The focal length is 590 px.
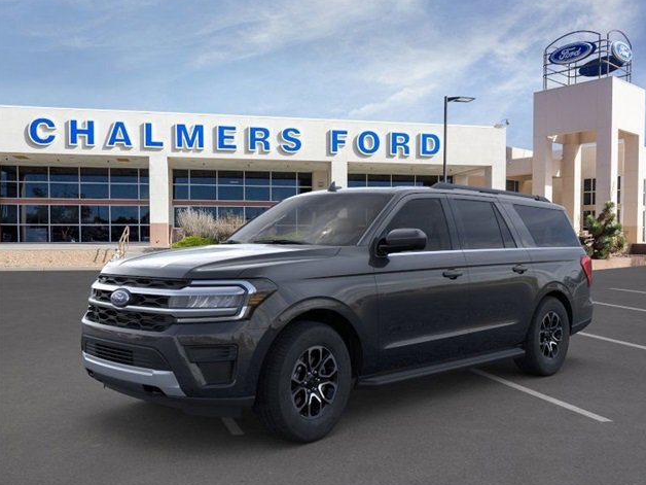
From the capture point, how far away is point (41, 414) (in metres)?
5.01

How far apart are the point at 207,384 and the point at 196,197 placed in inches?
1373

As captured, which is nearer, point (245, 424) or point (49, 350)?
point (245, 424)

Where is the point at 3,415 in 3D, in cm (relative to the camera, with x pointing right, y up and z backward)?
(-271, -147, -497)

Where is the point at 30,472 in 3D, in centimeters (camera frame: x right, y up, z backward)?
(-191, -149, -382)

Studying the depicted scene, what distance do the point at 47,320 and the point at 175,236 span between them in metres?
25.4

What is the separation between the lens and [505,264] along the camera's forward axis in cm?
574

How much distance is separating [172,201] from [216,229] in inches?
436

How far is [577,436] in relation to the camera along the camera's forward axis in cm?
448

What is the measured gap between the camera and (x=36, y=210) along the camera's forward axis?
36.0 meters

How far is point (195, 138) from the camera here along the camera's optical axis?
32.5 meters

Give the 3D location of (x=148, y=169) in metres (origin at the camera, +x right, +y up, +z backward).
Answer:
(-10.82, 4.53, -36.35)

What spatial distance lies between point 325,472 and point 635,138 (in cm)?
3672

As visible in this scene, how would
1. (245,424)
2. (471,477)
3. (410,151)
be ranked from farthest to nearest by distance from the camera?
(410,151), (245,424), (471,477)

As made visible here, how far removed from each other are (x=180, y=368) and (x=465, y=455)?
2047mm

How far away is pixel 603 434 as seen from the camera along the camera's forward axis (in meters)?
4.54

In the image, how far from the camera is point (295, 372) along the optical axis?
4160 millimetres

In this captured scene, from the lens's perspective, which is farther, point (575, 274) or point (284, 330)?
point (575, 274)

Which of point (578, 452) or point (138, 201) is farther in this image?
point (138, 201)

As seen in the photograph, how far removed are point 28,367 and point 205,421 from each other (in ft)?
9.94

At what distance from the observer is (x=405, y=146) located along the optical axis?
3527 cm

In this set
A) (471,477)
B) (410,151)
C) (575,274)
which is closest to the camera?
(471,477)

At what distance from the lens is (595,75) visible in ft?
114
